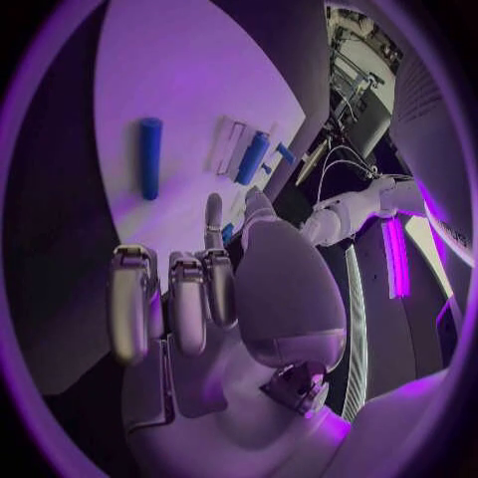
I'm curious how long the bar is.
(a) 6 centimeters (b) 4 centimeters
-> a
